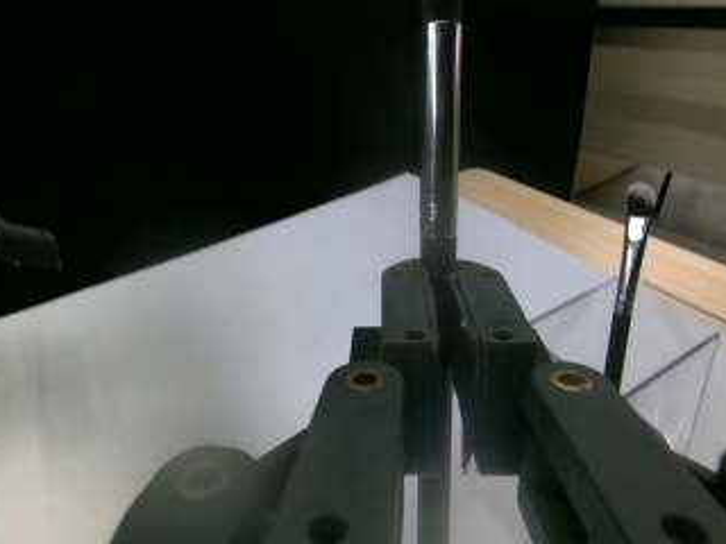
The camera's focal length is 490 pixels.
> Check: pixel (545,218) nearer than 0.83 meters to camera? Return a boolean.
true
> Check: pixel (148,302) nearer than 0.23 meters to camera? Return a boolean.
false
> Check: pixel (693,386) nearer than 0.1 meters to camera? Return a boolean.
false
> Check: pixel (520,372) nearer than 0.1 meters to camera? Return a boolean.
true
